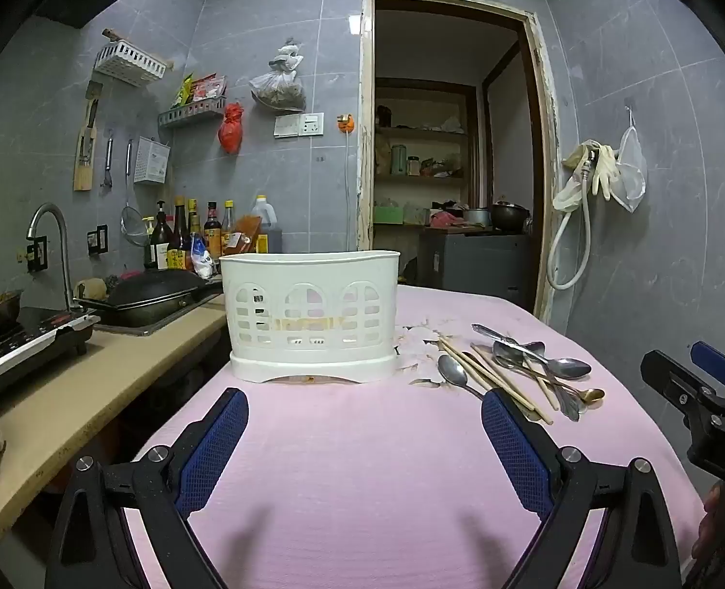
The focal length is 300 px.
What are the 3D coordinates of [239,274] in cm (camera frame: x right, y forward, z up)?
(-11.9, 27.1, 2.0)

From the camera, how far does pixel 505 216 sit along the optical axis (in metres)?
1.347

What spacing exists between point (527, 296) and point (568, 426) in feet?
3.436

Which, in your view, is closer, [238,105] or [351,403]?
[351,403]

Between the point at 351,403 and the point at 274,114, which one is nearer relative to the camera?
the point at 351,403

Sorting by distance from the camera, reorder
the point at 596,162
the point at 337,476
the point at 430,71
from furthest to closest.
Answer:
the point at 430,71, the point at 596,162, the point at 337,476

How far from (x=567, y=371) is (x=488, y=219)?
141.0 centimetres

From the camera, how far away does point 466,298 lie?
0.618 metres

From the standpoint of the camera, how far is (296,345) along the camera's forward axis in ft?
0.929

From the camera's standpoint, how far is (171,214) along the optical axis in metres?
0.800

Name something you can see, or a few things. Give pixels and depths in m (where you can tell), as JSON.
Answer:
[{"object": "induction hob", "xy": [27, 340]}, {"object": "tap", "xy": [64, 255]}, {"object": "open doorway", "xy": [447, 176], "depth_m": 2.081}, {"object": "pink tablecloth", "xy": [360, 466], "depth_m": 0.179}, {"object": "white plastic utensil holder", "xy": [311, 316], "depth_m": 0.277}, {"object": "kitchen counter", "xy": [70, 394]}]

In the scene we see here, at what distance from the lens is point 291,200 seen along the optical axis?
94.5 centimetres

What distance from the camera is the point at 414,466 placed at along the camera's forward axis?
17.8cm

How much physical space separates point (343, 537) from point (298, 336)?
19.2 cm

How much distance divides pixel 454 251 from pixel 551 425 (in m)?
1.173

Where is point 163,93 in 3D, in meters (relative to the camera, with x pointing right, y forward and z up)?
(-0.751, 0.737, 0.781)

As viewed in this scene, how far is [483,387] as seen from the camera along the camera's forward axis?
0.287 metres

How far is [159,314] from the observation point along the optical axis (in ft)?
1.599
